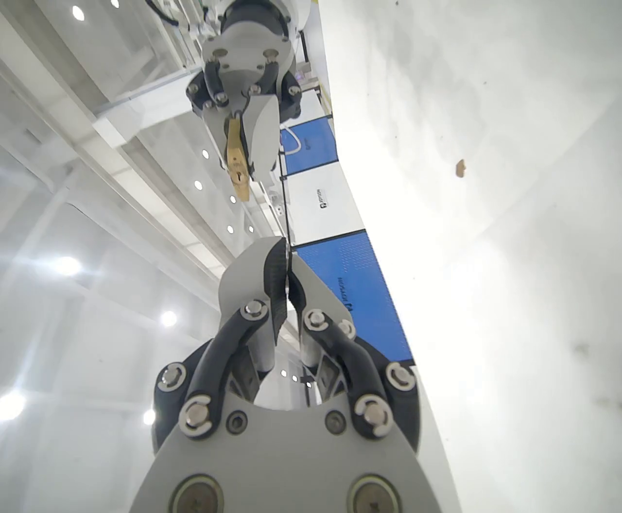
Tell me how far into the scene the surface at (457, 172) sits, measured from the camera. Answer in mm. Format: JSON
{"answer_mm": 173}
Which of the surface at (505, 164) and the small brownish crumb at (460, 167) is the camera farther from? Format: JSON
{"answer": "small brownish crumb at (460, 167)"}
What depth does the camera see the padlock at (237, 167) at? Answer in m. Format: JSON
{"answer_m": 0.147}
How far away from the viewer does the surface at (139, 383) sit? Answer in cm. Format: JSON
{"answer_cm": 362.1}
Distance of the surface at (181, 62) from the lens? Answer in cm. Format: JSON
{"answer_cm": 471.0}
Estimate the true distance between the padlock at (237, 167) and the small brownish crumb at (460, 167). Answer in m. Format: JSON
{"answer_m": 0.162}
